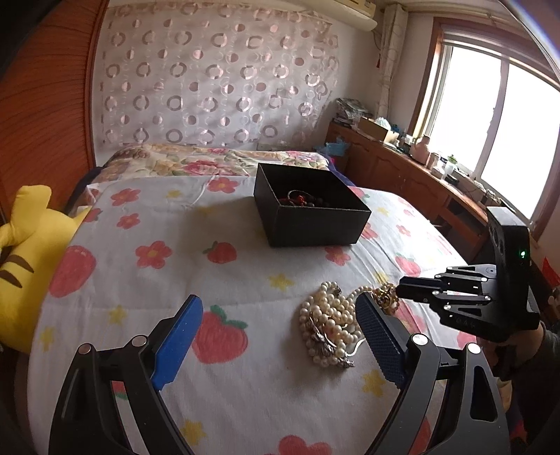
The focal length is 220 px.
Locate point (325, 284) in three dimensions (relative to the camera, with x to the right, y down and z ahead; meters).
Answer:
(0.047, 0.047, 0.214)

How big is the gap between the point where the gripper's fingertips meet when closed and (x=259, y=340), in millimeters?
62

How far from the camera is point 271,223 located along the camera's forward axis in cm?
24.5

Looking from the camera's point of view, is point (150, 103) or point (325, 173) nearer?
point (325, 173)

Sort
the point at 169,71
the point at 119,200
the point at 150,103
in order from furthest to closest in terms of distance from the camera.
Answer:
1. the point at 150,103
2. the point at 169,71
3. the point at 119,200

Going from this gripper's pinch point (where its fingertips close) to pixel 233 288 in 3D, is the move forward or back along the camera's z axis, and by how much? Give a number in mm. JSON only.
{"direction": "forward", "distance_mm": 68}

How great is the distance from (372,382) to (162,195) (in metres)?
0.360

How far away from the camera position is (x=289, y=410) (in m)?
0.120

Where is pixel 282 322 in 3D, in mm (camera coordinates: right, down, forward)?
(2, 75, 181)

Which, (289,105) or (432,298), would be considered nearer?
(432,298)

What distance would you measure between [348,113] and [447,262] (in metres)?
2.050

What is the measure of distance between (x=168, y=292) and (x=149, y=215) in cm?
13.3

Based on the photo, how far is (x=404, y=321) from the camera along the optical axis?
201mm

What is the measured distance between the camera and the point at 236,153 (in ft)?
4.094

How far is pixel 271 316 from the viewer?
18.4cm

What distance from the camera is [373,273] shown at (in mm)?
256

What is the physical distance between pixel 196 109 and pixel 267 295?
1970 mm

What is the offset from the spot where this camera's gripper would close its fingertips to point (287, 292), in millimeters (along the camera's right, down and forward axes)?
(8, 20, 79)

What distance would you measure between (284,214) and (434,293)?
18.2 cm

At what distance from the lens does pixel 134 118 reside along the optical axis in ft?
4.535

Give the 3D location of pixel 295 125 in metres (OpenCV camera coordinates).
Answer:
(0.157, -1.138, 1.958)

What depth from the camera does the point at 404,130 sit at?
1.645m

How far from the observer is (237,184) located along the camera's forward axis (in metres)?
0.362

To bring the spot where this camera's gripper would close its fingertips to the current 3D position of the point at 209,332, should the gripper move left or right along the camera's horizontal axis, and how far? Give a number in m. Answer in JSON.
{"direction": "left", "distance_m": 0.058}

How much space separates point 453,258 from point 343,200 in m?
0.279

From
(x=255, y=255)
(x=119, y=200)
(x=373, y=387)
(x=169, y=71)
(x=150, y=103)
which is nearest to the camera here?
(x=373, y=387)

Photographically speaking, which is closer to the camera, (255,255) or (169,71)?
(255,255)
